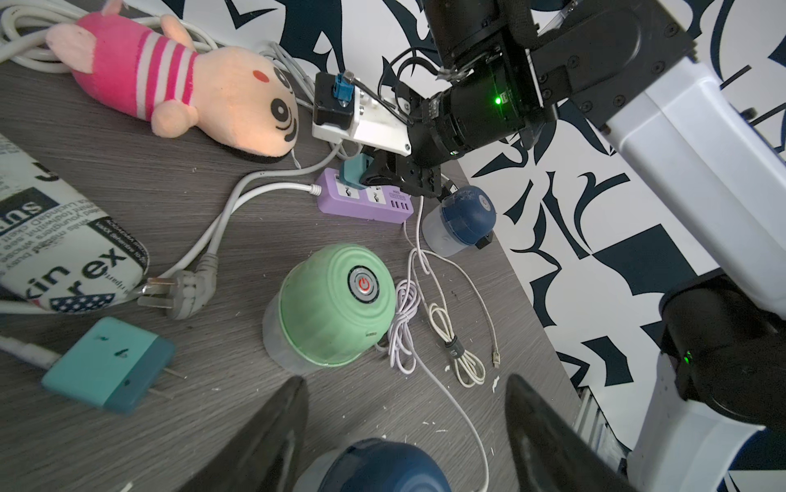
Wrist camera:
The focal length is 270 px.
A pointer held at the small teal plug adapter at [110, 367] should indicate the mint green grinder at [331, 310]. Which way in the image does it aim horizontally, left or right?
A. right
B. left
A
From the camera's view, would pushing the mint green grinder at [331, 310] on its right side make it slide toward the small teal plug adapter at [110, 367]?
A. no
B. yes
B
